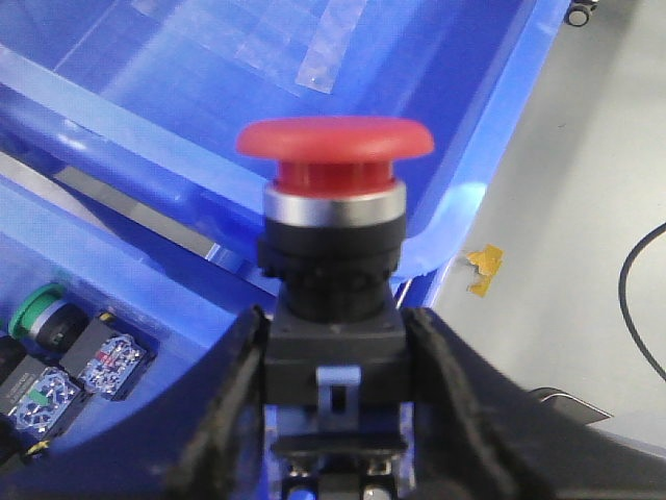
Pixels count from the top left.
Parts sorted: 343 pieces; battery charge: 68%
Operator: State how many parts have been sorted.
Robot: 343 pieces
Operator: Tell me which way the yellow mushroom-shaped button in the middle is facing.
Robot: The mushroom-shaped button is red, not yellow.
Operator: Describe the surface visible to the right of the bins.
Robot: It is a plain, smooth grey surface with a dark cable lying across it.
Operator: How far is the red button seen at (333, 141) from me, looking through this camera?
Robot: I'd estimate 9.0cm.
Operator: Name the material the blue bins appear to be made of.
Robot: Plastic, it seems.
